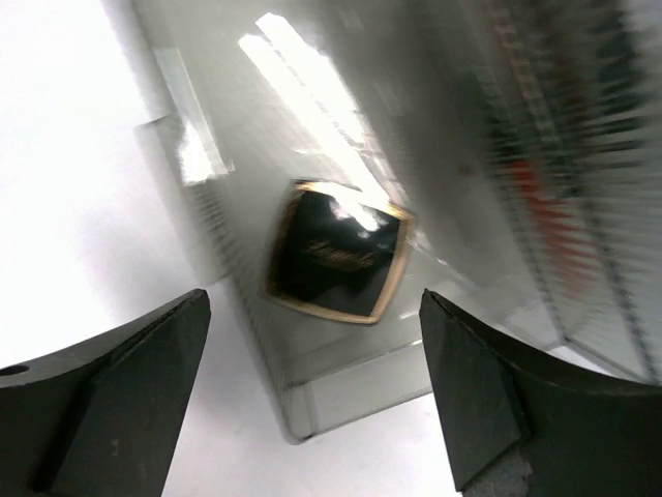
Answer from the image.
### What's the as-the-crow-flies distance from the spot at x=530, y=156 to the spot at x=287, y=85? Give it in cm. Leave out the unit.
12.8

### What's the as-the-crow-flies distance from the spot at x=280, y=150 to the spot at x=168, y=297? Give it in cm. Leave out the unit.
9.9

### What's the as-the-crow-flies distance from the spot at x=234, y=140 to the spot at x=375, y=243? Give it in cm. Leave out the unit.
9.0

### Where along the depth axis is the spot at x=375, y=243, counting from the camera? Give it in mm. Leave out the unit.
200

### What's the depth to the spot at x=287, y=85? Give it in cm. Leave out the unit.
20.7

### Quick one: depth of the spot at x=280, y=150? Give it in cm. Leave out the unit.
21.2

